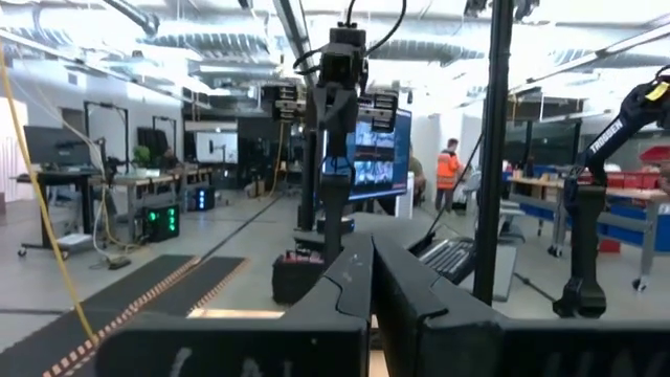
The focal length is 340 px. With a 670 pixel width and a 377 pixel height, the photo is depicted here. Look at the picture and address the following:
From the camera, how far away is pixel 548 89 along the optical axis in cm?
583.9

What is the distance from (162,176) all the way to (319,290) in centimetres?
564.6

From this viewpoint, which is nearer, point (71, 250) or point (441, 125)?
point (71, 250)

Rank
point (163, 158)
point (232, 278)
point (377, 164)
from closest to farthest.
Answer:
point (377, 164), point (232, 278), point (163, 158)

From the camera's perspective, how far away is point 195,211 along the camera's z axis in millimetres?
6389

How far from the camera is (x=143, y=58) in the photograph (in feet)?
17.128

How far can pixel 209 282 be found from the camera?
10.803 feet

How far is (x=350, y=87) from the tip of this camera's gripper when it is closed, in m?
0.420

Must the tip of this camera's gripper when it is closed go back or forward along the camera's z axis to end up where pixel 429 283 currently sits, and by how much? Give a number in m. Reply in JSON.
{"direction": "back", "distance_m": 0.040}

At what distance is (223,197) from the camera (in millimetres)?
6879

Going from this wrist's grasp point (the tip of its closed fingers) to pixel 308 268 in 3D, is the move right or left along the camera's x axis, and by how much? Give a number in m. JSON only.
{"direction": "left", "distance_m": 0.252}

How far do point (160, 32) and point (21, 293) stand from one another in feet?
11.259

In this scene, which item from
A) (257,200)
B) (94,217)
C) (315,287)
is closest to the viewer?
(315,287)

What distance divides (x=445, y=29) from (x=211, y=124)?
4.399 metres

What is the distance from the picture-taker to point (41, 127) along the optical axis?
3.644 m

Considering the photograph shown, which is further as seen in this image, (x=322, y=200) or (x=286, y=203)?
(x=286, y=203)

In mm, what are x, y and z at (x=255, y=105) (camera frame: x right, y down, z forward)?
(-1605, -1705, 6675)

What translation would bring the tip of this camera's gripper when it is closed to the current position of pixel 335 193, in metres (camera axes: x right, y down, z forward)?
(-0.015, -0.016, 0.682)

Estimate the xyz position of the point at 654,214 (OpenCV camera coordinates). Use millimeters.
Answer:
(3696, 260, 3906)

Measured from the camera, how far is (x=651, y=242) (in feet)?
12.777

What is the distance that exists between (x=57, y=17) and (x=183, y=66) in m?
1.777

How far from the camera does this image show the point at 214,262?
3829mm

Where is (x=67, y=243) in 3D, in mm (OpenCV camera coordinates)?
(-3131, 599, 3890)

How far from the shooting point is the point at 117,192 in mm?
4532

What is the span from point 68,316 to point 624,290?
203.45 inches

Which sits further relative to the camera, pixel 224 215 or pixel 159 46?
pixel 224 215

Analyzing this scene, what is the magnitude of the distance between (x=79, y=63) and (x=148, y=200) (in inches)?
87.37
